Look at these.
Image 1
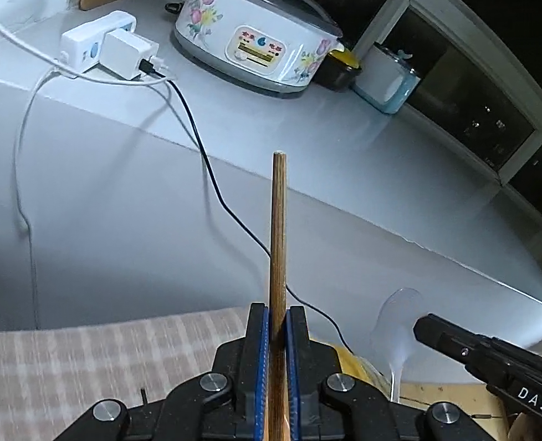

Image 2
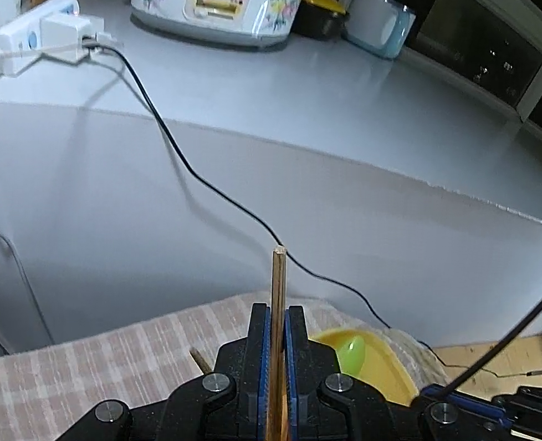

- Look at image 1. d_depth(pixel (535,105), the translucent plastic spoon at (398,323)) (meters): 0.803
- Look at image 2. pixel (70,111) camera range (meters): 0.246
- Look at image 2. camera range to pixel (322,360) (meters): 0.087
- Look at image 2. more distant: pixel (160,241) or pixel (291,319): pixel (160,241)
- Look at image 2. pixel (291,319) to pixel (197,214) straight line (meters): 0.257
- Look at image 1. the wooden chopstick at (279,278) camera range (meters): 0.124
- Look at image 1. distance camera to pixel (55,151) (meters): 0.317
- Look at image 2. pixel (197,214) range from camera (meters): 0.347
